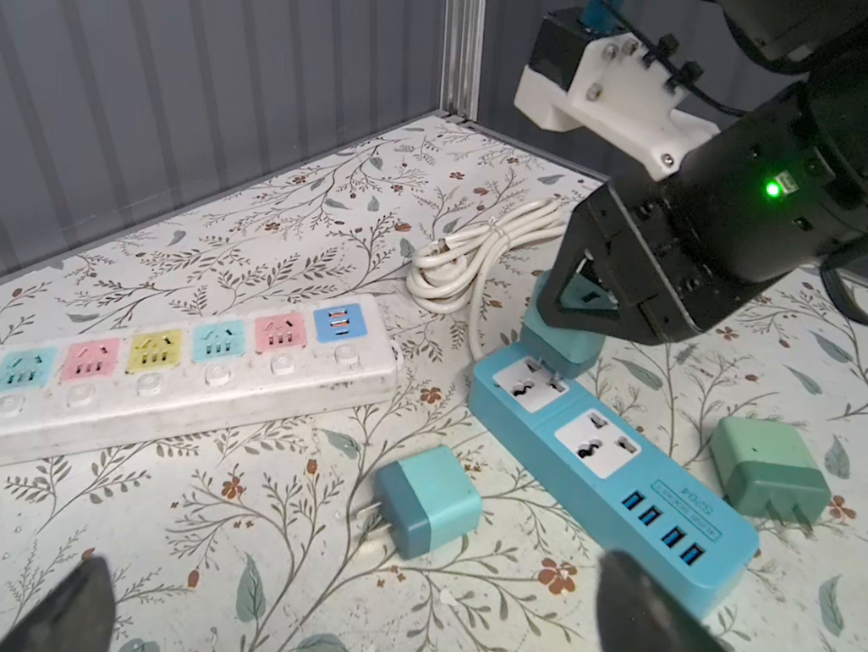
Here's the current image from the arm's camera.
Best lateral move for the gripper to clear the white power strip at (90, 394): right.
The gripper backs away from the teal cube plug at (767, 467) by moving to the left.
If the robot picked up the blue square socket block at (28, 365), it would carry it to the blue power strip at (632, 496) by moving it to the right in the frame.
